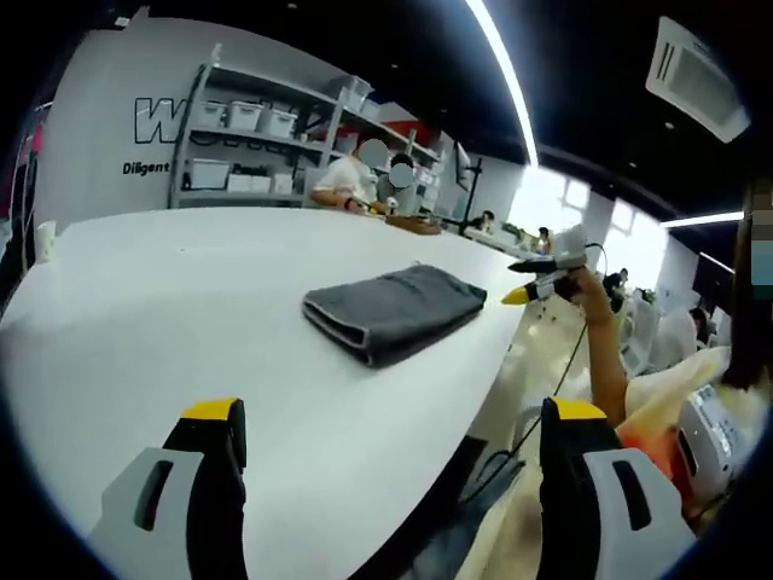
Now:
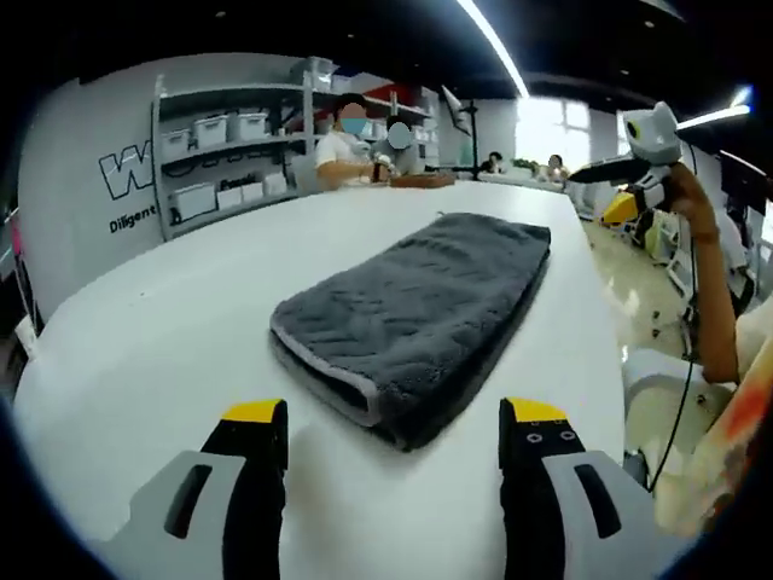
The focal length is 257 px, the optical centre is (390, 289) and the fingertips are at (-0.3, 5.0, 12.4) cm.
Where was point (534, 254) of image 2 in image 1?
[467, 305]
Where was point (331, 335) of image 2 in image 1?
[342, 312]
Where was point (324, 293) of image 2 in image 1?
[338, 292]
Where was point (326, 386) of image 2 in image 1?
[338, 332]
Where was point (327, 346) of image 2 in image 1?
[345, 315]
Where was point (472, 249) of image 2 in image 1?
[428, 291]
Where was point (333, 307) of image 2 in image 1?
[349, 301]
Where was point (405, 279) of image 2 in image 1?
[384, 298]
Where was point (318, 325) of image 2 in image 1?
[334, 306]
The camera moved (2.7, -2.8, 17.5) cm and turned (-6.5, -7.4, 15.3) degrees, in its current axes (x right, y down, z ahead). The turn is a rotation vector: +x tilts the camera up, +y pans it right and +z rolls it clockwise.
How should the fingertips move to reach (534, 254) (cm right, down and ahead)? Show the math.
Match in image 1: (467, 305)
Lens distortion: too large to triangulate
Depth ≈ 27.3 cm
Right of the camera ≈ 17.4 cm
Down from the camera ≈ -4.3 cm
Offset = (right, down, depth) − fingertips = (17.4, -4.3, 27.3) − (-0.3, 5.0, 12.4) = (17.7, -9.3, 14.9) cm
Between the fingers? no
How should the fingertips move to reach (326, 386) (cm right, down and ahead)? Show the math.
Match in image 1: (338, 332)
Lens distortion: small
Without the rotation = (338, 332) rotated by (6.5, 7.4, -15.3) degrees = (381, 310)
Disparity in y = 310 − 386 = -76 px
Pixels from centre = 310 − 289 = 21 px
Depth = (focal length × move down − pixels from centre × move ahead) ÷ disparity = (257 × (-2.8) − 21 × 17.5) ÷ (-76) = (-719.6 − 367.5) ÷ (-76) = -1087.1 ÷ (-76) = 14.3 cm
Right of the camera ≈ -3.8 cm
Down from the camera ≈ 5.8 cm
Offset = (right, down, depth) − fingertips = (-3.8, 5.8, 14.3) − (-0.3, 5.0, 12.4) = (-3.5, 0.8, 1.9) cm
Between the fingers? no
